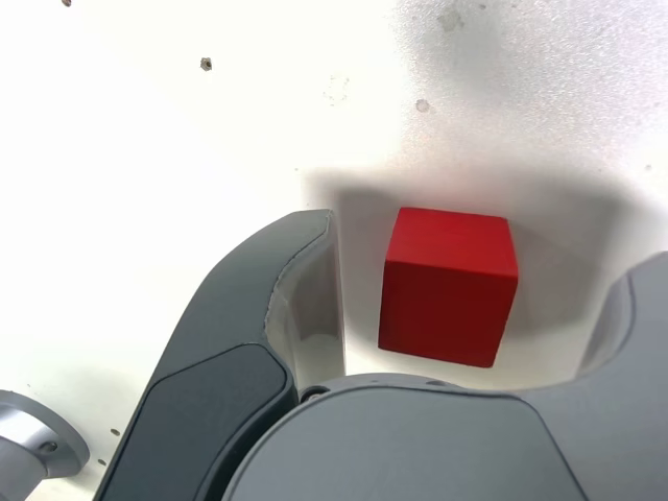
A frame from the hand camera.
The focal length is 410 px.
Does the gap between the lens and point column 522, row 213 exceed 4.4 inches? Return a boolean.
True

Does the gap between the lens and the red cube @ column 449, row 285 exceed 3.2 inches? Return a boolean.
True

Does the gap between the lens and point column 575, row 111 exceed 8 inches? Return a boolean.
False

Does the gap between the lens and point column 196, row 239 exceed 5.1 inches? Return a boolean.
True

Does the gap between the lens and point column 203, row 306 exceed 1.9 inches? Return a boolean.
True

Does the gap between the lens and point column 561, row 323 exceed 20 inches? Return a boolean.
False

